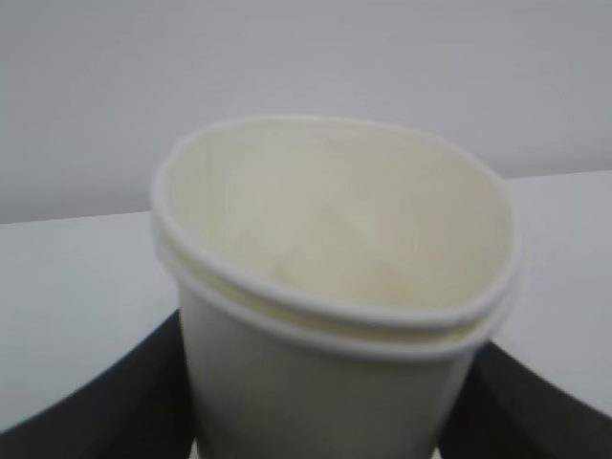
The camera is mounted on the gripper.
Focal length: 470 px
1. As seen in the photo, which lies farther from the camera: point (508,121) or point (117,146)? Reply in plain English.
Farther: point (508,121)
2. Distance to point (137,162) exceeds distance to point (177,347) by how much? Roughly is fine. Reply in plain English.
The gap is 0.18 m.
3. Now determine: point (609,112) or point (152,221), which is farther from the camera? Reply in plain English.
Point (609,112) sits farther back.
